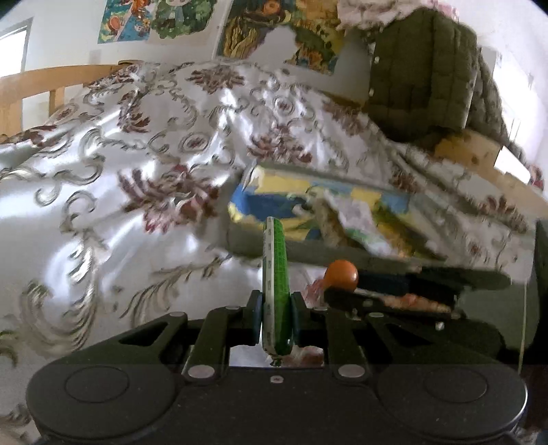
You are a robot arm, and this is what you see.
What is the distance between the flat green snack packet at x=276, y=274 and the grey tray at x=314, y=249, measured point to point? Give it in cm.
12.8 cm
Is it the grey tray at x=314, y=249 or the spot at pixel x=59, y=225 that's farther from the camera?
the grey tray at x=314, y=249
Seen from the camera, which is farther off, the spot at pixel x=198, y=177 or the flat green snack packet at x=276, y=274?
the spot at pixel x=198, y=177
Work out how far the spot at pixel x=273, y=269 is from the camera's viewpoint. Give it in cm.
16.0 cm
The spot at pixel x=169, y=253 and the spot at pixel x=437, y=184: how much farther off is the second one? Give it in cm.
34.7 cm
